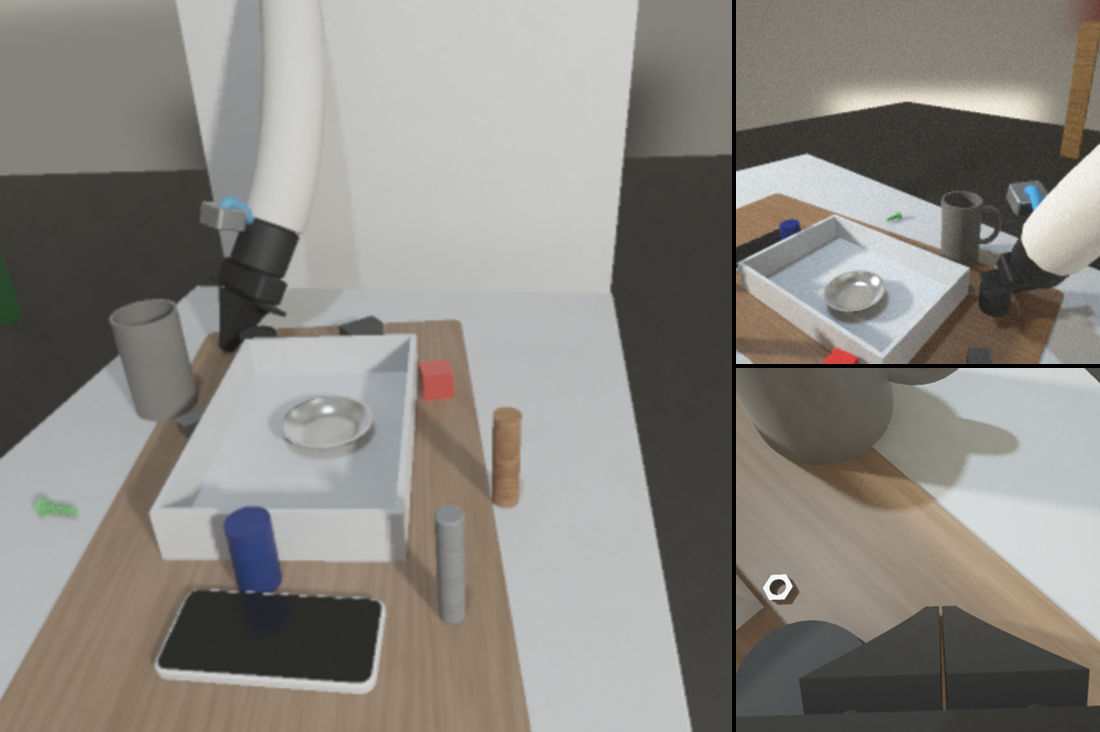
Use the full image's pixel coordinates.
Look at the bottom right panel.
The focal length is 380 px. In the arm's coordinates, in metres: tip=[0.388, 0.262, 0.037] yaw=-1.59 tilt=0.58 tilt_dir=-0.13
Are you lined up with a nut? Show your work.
Nut: at (773, 583)
Spot straight below the gripper: (940, 624)
Offset right in the image ≈ -0.065 m
Offset up in the image ≈ 0.018 m
Image right, in the arm's axes = (cos(yaw), sin(yaw)) = (cos(-1.59), sin(-1.59)) = (-0.019, -1.000)
Image up, in the arm's axes = (-sin(yaw), cos(yaw)) = (1.000, -0.019)
Move = offset right · image right + offset up · image up = -0.065 · (-0.019, -1.000) + 0.018 · (1.000, -0.019) = (0.019, 0.065) m
Goal = tip + move = (0.388, 0.262) + (0.019, 0.065) = (0.407, 0.327) m
Distance to move = √(0.019² + 0.065²) = 0.068 m
Lined up (within 0.02 m)? 0.068 ≥ 0.02, so no
